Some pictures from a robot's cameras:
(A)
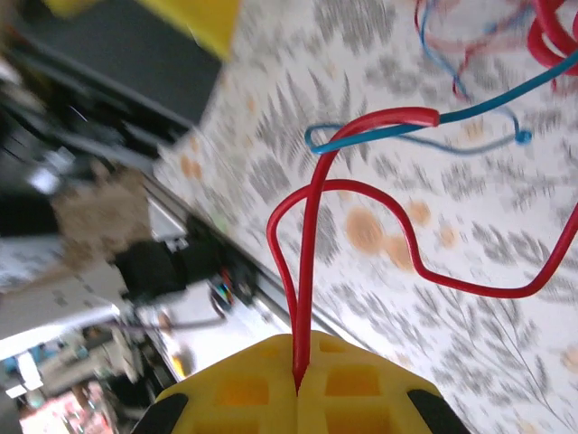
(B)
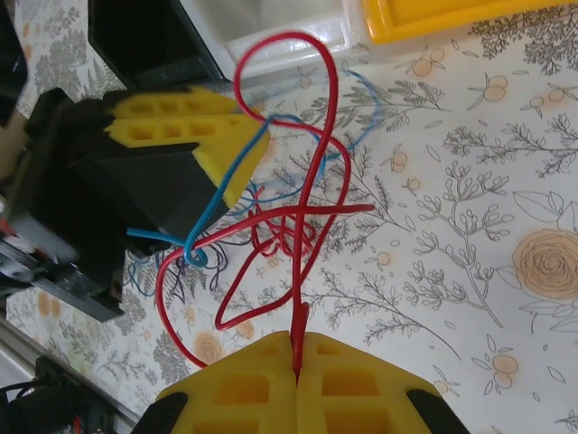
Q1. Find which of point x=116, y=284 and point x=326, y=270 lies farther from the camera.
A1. Comparing point x=116, y=284 with point x=326, y=270, the object at greater depth is point x=326, y=270.

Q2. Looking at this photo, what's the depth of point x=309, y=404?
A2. Looking through the camera, point x=309, y=404 is about 2.4 inches away.

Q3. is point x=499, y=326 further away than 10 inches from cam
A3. No

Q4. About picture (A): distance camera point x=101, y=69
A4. The camera is separated from point x=101, y=69 by 4.3 inches.

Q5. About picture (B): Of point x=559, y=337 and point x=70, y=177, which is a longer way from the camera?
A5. In terms of distance to the camera, between point x=559, y=337 and point x=70, y=177 the larger belongs to point x=559, y=337.

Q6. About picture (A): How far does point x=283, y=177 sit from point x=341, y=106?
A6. The vector from point x=341, y=106 to point x=283, y=177 has a length of 4.3 inches.

